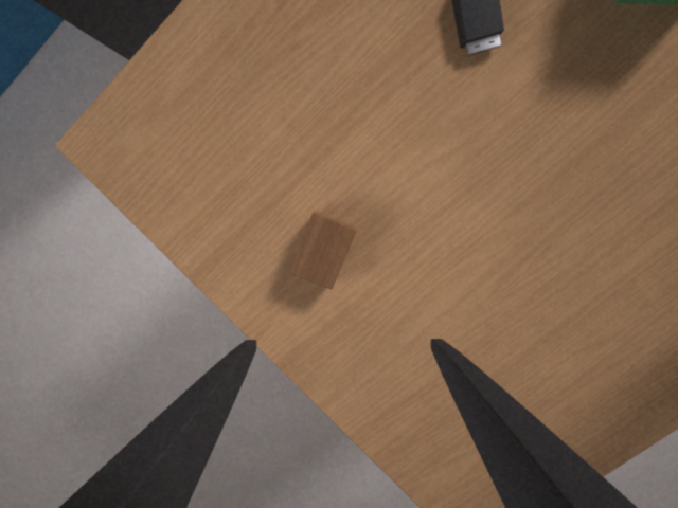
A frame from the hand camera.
est. distance the point at (645, 497) to the plug at (478, 24) ... 1.82 m
est. distance the point at (54, 376) to the point at (124, 239) ... 0.60 m
est. distance the point at (144, 267) to the point at (110, 258) ... 0.12 m
est. distance the point at (538, 338) to the point at (255, 388) ... 1.07 m
